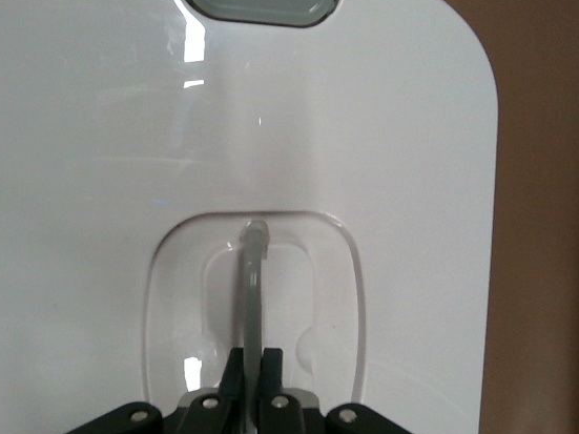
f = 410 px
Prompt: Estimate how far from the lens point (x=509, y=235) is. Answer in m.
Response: 0.493m

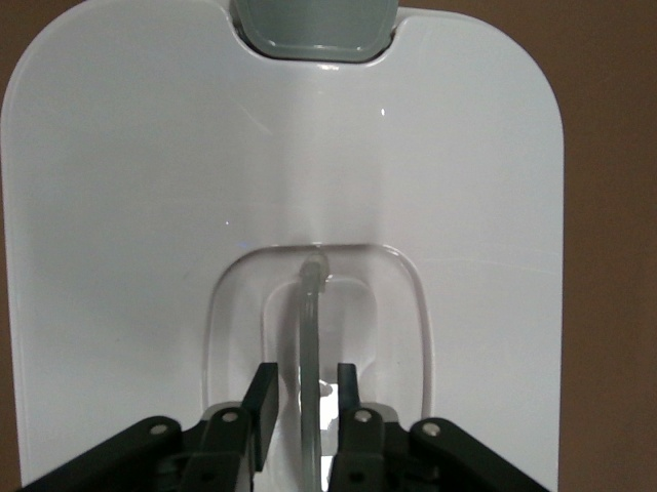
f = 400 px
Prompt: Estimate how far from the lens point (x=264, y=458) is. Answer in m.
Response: 0.131m

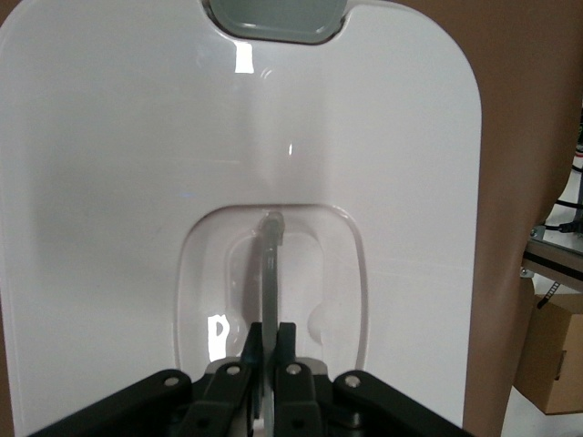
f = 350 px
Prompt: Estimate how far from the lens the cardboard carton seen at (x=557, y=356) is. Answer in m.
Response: 0.515m

